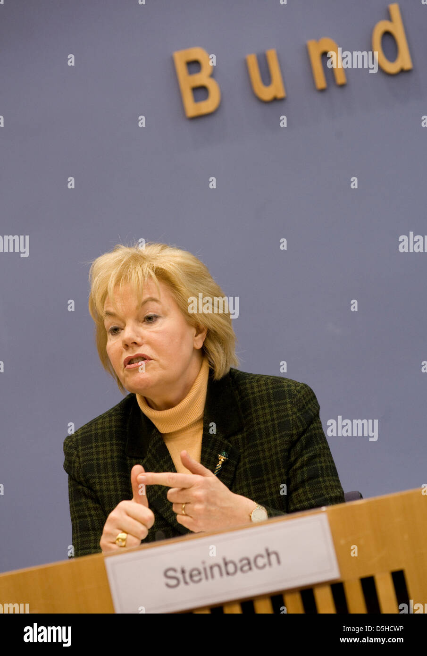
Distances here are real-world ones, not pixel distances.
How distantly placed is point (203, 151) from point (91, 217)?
488mm

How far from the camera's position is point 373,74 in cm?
515

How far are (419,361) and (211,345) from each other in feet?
5.90

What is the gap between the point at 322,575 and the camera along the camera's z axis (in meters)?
1.55

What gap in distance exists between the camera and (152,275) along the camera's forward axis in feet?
10.8

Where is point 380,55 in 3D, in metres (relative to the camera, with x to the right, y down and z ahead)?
(0.62, -1.02, 5.12)

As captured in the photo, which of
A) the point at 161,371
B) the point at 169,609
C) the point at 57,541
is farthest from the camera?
the point at 57,541

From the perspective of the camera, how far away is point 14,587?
160 cm

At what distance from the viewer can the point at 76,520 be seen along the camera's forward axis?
319 cm

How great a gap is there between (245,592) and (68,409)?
11.9 feet

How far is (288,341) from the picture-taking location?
5094 mm

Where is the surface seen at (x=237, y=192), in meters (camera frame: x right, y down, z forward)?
(0.09, -0.51, 5.15)

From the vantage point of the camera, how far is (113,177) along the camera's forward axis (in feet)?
17.0

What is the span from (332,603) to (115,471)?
67.5 inches

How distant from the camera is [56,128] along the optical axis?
17.1 feet

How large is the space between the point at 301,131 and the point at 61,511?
1.68 metres

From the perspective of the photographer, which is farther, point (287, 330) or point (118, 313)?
point (287, 330)

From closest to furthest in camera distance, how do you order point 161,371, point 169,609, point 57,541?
1. point 169,609
2. point 161,371
3. point 57,541

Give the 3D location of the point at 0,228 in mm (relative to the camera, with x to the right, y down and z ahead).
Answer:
(-805, -376, 5187)

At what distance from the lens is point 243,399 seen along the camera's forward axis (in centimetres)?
337

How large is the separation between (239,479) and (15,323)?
2233 millimetres

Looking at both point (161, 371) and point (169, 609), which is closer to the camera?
point (169, 609)

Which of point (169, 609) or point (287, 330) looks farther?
point (287, 330)
